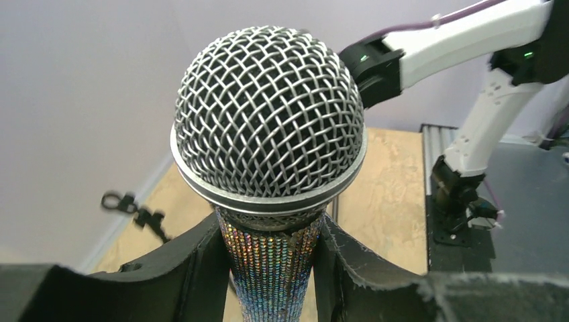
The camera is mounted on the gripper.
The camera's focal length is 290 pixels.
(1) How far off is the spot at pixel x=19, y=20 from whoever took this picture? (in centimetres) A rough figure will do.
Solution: 47 cm
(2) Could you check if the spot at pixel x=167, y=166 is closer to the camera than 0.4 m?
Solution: nope
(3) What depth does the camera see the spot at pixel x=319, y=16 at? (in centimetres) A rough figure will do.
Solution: 73 cm
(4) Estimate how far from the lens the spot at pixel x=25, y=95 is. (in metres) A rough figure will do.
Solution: 0.50 m
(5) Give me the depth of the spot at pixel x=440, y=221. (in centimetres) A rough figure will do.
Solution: 63 cm
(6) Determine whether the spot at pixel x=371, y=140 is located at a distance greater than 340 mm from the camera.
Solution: yep
